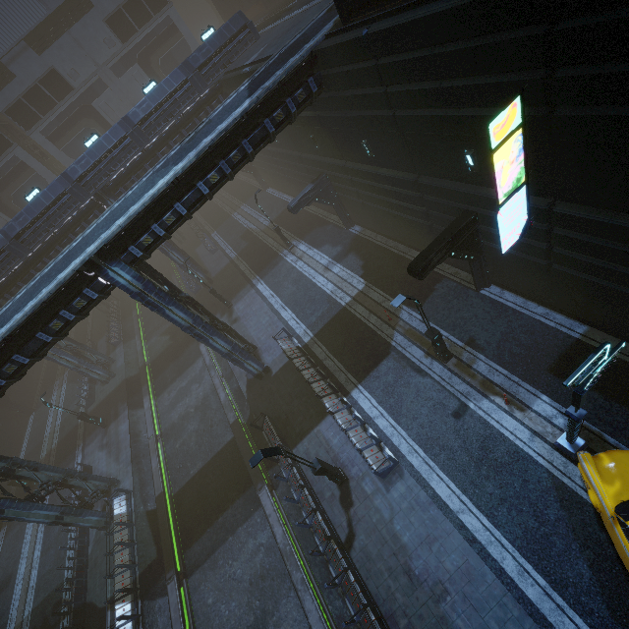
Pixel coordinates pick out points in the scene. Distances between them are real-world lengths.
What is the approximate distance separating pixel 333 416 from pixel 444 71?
14115mm

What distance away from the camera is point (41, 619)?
1912 cm

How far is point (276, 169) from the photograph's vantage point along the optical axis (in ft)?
100

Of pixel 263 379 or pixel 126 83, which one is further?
pixel 126 83

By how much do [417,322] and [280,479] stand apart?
1072 centimetres

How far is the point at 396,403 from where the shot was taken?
50.4 ft

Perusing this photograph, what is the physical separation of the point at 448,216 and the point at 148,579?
24870mm

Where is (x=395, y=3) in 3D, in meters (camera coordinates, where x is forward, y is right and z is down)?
(9.91, 2.55, -9.80)

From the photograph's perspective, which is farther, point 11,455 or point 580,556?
point 11,455

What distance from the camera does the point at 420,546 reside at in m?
11.8

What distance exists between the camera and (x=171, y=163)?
14117 mm

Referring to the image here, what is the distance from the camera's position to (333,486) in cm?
1470

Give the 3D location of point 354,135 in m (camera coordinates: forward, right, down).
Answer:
(16.12, 2.04, -9.20)

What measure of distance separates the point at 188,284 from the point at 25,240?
13028mm

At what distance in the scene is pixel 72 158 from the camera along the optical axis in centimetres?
4125

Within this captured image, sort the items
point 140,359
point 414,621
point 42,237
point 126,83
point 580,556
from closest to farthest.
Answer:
point 580,556 < point 414,621 < point 42,237 < point 140,359 < point 126,83

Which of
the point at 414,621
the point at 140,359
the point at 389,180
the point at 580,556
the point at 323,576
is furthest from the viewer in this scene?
the point at 140,359

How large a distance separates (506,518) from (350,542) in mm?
6087

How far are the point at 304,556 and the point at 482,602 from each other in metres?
7.54

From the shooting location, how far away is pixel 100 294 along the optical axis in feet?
45.5

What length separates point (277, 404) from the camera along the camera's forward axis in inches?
752

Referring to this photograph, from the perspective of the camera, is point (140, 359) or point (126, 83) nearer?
point (140, 359)

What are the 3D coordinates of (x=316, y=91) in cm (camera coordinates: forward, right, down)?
(1423, 11, -1008)
